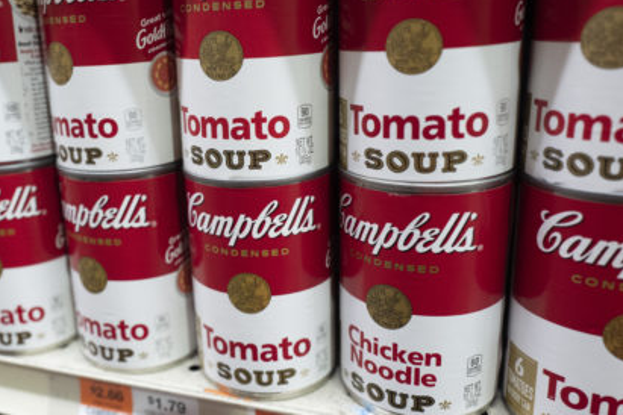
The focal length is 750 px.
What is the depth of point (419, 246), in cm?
30.9
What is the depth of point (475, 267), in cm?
31.1
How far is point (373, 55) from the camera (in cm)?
30.0
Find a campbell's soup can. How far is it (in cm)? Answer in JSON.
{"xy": [108, 50], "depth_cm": 33.6}
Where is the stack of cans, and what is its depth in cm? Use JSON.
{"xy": [117, 144], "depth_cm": 34.6}
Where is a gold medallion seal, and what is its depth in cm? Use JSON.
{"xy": [414, 46], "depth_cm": 28.8}
